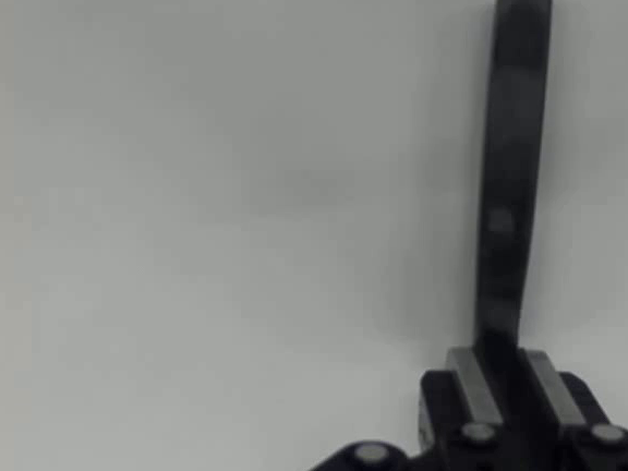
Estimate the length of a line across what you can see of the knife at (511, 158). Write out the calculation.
True size ≈ 1.1 cm
Endpoints: (482, 156), (539, 161)
Apparent size = √((539 - 482)² + (161 - 156)²) = 57 px
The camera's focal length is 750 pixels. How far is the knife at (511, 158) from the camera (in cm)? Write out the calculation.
Distance from the camera = focal length · true size / apparent size = 750 · 1.1 / 57 = 14.5 cm
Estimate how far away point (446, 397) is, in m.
0.145
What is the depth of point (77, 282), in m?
0.165
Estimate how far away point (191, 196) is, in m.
0.159
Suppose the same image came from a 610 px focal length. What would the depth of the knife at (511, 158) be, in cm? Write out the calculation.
Distance from the camera = focal length · true size / apparent size = 610 · 1.1 / 57 = 11.8 cm
